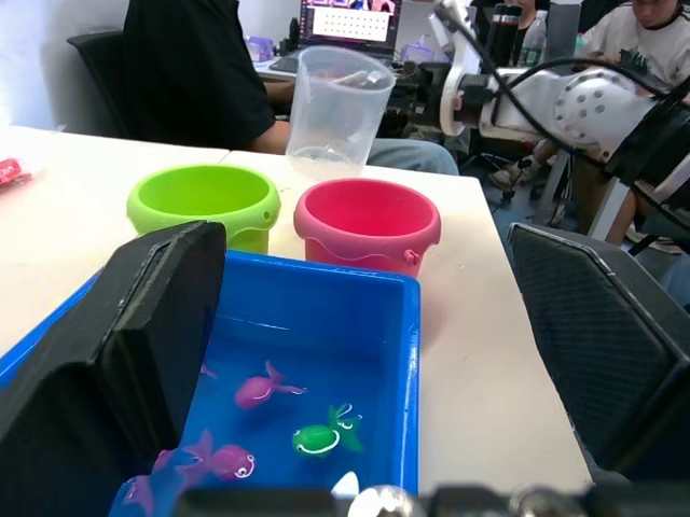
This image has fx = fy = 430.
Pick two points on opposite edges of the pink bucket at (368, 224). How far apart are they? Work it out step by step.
Real size ≈ 10.9 cm
Endpoints: (294, 213), (440, 235)
Size in the image = √((440 - 294)² + (235 - 213)²) = 148 px
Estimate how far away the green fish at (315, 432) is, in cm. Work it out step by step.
Real size ≈ 3.6 cm
Endpoints: (293, 435), (357, 428)
Size in the image = √((357 - 293)² + (435 - 428)²) = 64 px
Distance from the camera = focal length × real size / size in the image = 430 × 3.6 / 64 = 24.2 cm
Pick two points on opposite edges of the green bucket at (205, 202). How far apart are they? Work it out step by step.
Real size ≈ 10.8 cm
Endpoints: (132, 191), (277, 214)
Size in the image = √((277 - 132)² + (214 - 191)²) = 147 px
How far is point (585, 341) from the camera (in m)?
0.070
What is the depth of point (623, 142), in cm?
30.6
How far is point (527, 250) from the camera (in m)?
0.091
